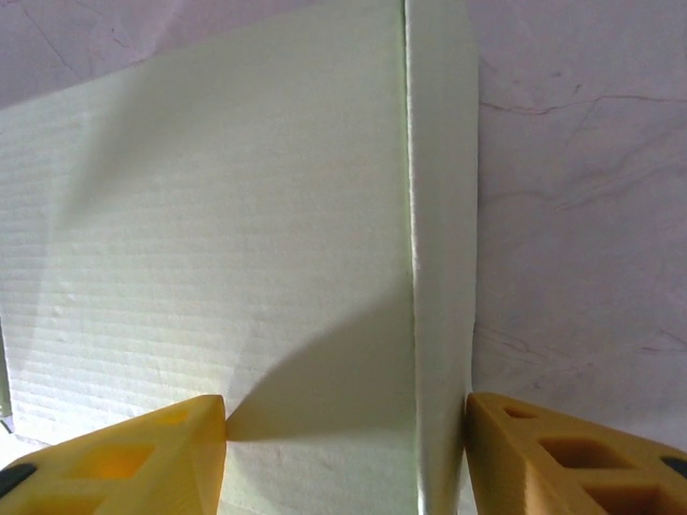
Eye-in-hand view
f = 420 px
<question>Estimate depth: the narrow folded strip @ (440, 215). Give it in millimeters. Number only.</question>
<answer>71</answer>
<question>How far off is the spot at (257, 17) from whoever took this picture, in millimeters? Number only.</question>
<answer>129</answer>
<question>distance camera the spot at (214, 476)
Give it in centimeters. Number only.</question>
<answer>8.4</answer>
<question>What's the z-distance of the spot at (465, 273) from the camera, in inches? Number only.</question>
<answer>3.6</answer>
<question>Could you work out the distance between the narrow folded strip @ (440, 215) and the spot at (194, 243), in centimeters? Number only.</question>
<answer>5.3</answer>
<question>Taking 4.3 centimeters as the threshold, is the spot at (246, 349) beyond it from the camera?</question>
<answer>yes</answer>
